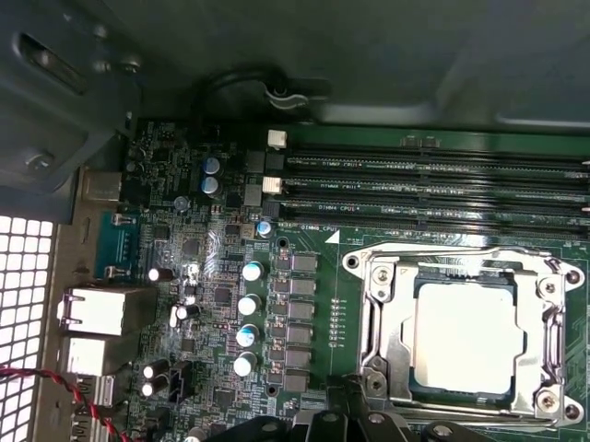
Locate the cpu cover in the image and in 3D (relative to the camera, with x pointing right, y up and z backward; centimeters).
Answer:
(387, 305), at (4.0, -3.5, -15.7)

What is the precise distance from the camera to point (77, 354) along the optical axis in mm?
145

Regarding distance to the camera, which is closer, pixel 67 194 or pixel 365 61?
pixel 365 61

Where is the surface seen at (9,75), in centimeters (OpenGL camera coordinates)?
(-7.0, 3.7, -8.9)

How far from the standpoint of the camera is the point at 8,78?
8.9 centimetres

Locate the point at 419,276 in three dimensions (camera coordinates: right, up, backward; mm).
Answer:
(54, -22, -158)

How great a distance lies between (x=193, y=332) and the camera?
0.169m

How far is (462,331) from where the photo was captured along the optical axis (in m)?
0.151

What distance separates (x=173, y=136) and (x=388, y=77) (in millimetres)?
105

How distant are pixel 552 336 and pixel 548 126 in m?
0.090

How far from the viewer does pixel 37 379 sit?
0.136 meters

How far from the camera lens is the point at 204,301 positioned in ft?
0.558

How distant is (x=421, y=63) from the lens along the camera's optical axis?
12.2 centimetres

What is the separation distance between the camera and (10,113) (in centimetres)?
9.4

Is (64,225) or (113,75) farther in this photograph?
(64,225)

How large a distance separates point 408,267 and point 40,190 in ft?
0.465

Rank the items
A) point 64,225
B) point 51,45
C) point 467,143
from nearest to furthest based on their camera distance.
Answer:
point 51,45 < point 64,225 < point 467,143

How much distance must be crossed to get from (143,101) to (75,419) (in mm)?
141
